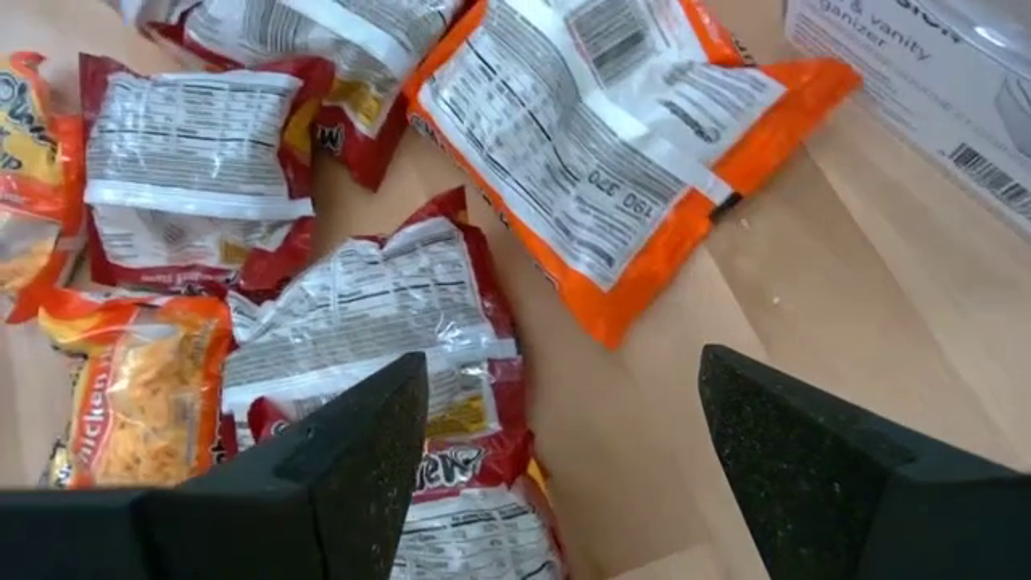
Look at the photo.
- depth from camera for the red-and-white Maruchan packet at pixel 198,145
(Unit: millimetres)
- about 224 millimetres
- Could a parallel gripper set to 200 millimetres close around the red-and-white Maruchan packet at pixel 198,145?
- yep
